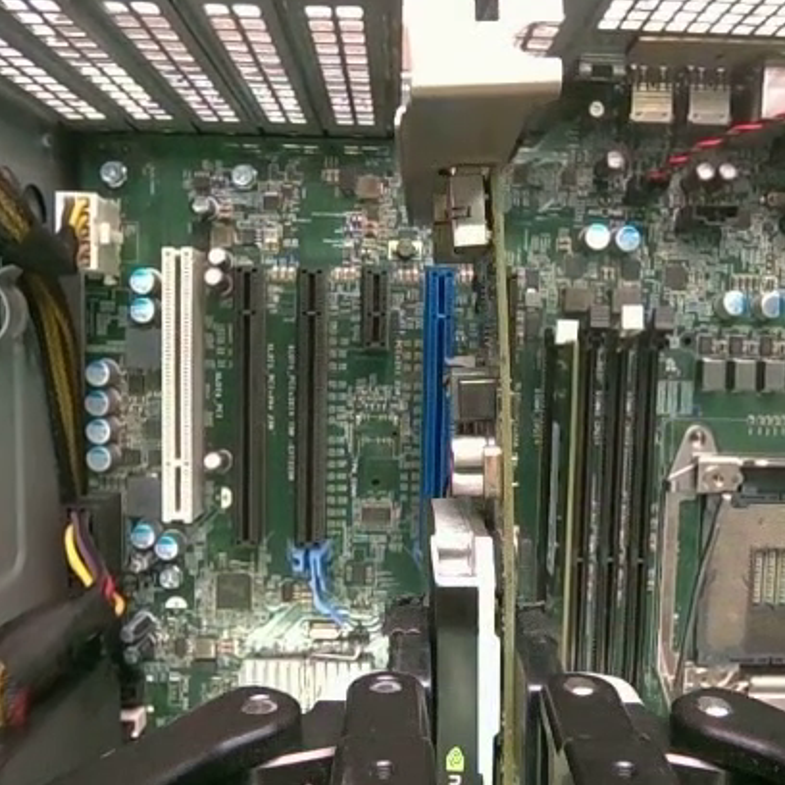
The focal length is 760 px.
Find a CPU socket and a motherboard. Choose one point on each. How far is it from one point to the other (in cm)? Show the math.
CPU socket: at (780, 574), depth ≈ 25.7 cm
Motherboard: at (329, 487), depth ≈ 25.1 cm
Offset in the image plane ≈ 15.6 cm
Depth offset = 25.7 - 25.1 = 0.6 cm
Straight-line distance = sqrt(offset in the image plane^2 + depth offset^2) = sqrt(15.6^2 + 0.6^2) = 15.6 cm
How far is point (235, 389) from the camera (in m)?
0.247
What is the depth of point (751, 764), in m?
0.091
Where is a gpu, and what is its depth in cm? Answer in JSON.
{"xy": [466, 603], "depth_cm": 13.1}
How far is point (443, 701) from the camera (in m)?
0.129
